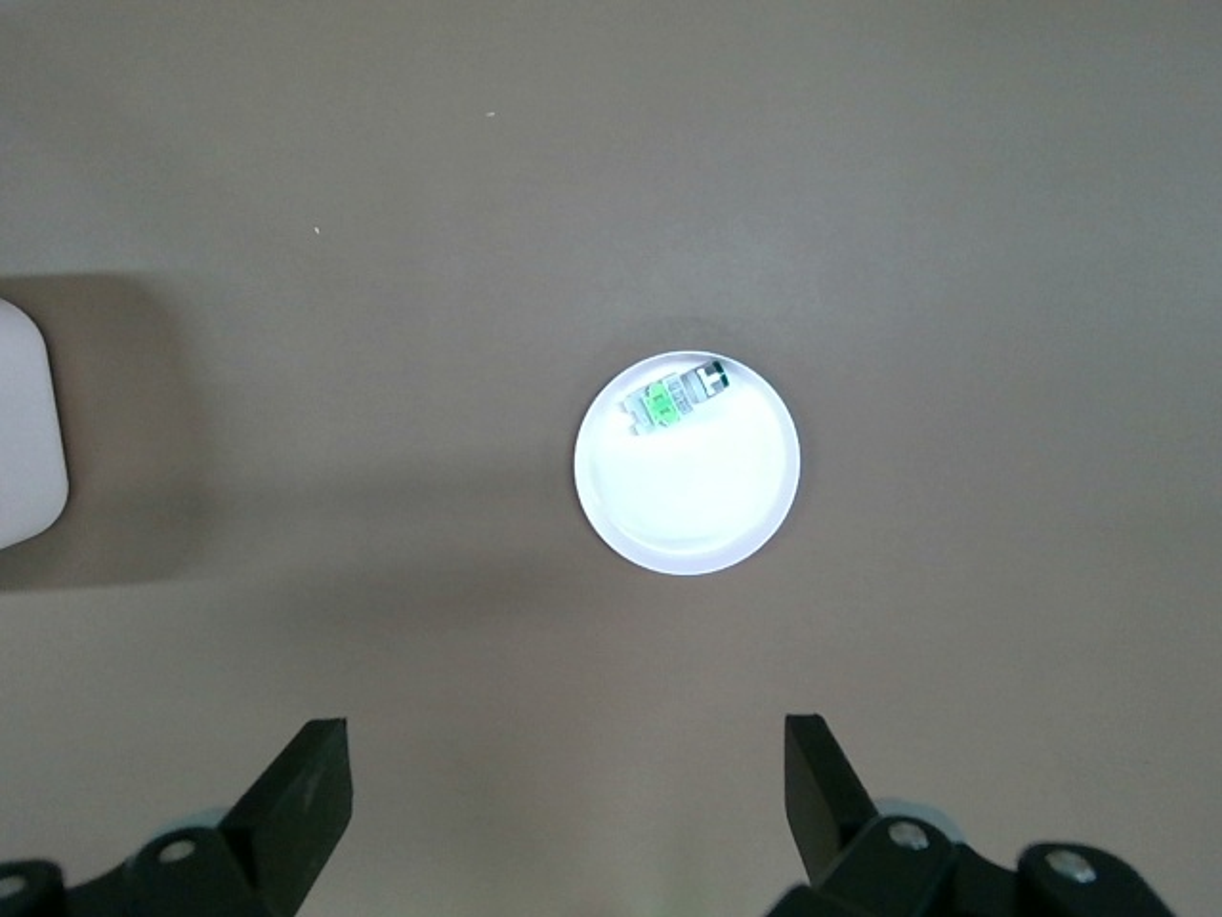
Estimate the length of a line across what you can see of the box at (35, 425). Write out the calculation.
Actual span ≈ 16.8 cm
Endpoints: (35, 323), (35, 535)
Apparent span = 535 − 323 = 212 px
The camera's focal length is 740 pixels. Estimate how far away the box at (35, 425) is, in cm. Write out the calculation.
Distance = focal length × actual span / apparent span = 740 × 16.8 / 212 = 58.6 cm
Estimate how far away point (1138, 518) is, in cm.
63.5
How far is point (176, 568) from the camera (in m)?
0.63
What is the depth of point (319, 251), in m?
0.59
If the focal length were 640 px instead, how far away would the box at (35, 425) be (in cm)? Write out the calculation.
Distance = focal length × actual span / apparent span = 640 × 16.8 / 212 = 50.7 cm
